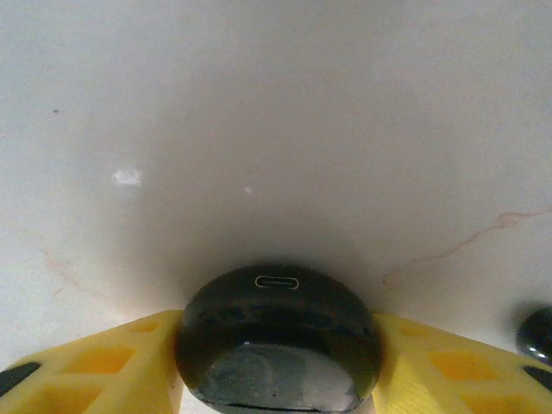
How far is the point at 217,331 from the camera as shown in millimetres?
69

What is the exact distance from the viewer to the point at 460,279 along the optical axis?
0.080 metres

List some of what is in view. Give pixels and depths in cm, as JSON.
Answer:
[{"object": "black charging case", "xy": [279, 335], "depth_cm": 6.8}]

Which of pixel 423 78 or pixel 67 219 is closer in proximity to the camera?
pixel 423 78

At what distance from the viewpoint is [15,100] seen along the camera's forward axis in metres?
0.062

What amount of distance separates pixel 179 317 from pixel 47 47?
0.063 meters

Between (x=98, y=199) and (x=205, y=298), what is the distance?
32mm

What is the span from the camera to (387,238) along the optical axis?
0.074 meters

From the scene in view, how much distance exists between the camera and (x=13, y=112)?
0.063 metres

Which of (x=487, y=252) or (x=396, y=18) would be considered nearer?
(x=396, y=18)

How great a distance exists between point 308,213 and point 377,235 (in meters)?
0.016

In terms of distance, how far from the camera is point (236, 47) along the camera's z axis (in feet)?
0.177

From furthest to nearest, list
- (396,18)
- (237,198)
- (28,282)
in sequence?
(28,282), (237,198), (396,18)

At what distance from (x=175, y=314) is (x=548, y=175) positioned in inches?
3.41

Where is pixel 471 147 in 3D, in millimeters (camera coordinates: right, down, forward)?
(36, -11, 61)

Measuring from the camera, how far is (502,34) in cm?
5.0

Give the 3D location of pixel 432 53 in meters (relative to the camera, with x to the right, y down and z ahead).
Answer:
(0.025, -0.024, 0.052)

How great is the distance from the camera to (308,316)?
6.9 centimetres
